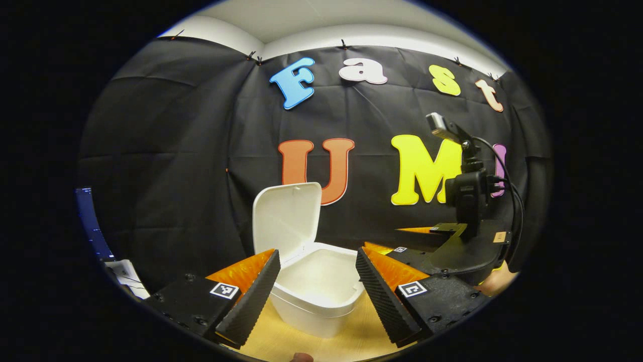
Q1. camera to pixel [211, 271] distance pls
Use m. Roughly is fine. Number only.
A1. 0.49

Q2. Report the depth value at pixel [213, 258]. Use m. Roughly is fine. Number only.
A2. 0.51

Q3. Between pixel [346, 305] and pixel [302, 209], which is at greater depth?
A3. pixel [302, 209]

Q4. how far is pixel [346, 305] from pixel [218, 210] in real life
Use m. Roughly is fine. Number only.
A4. 0.62

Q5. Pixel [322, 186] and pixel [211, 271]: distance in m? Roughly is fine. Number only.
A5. 0.66

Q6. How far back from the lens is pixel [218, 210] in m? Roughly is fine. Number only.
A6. 0.57

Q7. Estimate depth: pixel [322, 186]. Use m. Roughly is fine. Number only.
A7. 0.60

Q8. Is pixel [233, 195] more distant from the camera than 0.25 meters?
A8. yes

